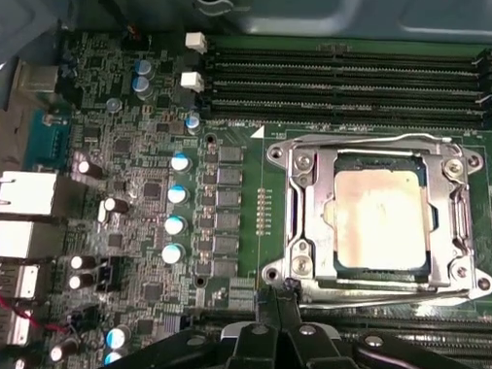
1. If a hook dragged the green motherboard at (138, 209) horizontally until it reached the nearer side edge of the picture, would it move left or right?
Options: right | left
left
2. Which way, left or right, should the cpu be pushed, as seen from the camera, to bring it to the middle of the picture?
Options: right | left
left
